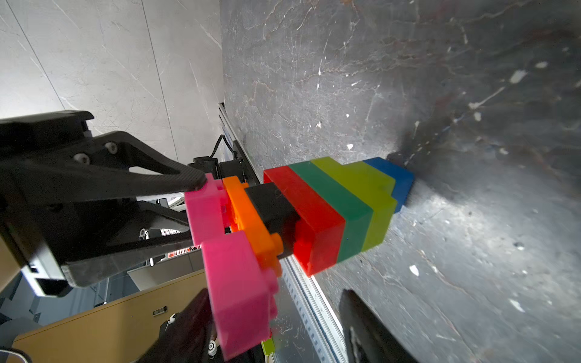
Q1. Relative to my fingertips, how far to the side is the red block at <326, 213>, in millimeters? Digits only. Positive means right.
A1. 27

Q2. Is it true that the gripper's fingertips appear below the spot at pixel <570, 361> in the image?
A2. no

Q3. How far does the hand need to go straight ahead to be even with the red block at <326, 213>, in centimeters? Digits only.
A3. 3.7

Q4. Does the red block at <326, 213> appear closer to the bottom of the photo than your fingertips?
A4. no

